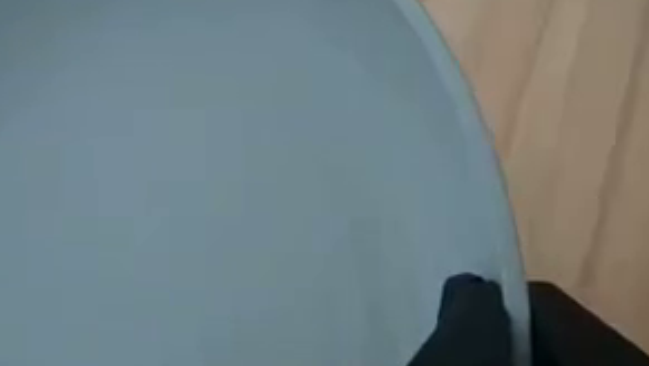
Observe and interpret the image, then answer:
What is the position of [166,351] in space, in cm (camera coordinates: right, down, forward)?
(-3.1, 3.4, 15.3)

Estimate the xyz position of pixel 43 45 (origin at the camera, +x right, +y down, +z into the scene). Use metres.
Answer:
(-0.057, -0.029, 0.165)

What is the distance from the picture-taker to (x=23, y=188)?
170mm

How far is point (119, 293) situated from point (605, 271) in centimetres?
12.8

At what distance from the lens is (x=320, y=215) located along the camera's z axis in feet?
0.45

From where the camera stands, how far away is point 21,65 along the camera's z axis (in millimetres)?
168

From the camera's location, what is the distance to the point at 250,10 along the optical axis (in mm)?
139

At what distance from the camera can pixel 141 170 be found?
157 mm

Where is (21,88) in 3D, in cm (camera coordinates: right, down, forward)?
(-6.3, -2.0, 16.9)

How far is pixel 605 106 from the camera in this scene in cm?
21.8

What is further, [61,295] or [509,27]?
[509,27]

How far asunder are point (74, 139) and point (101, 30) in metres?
0.02

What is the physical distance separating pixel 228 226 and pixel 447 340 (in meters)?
0.07

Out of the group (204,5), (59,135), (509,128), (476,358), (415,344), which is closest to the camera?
(476,358)

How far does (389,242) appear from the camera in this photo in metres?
0.13

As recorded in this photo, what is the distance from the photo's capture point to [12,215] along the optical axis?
17.1 cm

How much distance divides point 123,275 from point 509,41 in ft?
0.51

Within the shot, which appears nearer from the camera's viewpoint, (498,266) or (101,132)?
(498,266)

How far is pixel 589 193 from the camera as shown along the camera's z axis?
8.24 inches

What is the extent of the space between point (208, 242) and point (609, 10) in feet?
0.53

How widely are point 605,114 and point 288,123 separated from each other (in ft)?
0.40

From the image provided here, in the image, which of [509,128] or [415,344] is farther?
[509,128]

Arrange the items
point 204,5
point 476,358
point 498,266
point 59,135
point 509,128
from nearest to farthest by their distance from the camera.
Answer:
point 476,358, point 498,266, point 204,5, point 59,135, point 509,128
